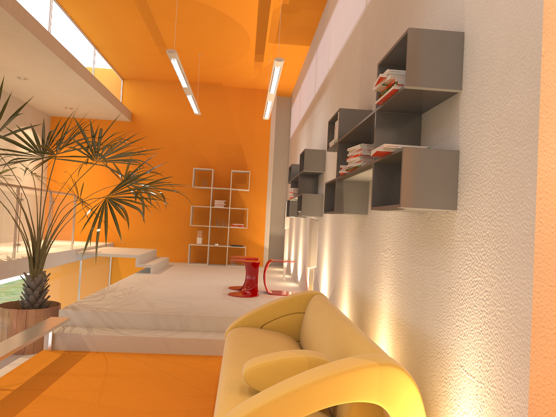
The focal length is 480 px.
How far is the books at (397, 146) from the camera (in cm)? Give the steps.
Endpoints: (373, 150), (431, 147)
Actual size ≈ 28.5 cm
Size in pixels = √((431 − 373)² + (150 − 147)²) = 58 px
Depth = focal length × actual size ÷ size in pixels = 480 × 28.5 ÷ 58 = 235.9 cm
